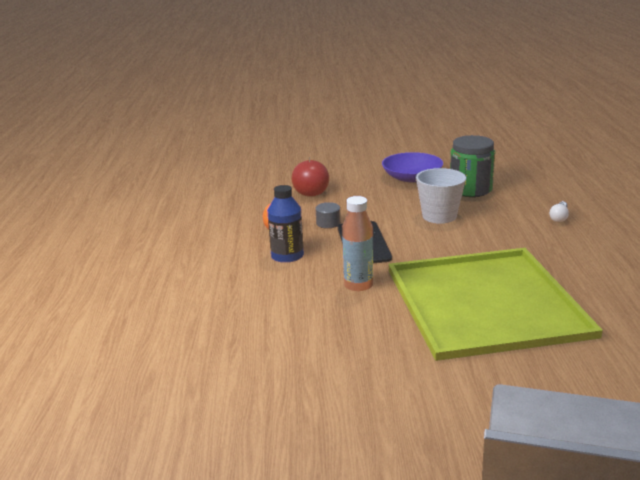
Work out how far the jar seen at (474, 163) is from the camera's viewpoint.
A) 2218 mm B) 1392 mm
B

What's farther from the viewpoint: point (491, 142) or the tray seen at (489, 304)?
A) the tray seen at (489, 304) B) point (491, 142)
B

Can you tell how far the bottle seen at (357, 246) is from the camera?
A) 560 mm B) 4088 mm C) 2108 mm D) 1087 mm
D

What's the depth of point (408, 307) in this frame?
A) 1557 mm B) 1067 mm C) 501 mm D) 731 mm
B

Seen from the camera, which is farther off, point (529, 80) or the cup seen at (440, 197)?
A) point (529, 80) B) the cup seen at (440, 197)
A

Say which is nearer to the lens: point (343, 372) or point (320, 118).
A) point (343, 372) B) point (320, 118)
A

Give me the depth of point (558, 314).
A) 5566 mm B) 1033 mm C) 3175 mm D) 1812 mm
B

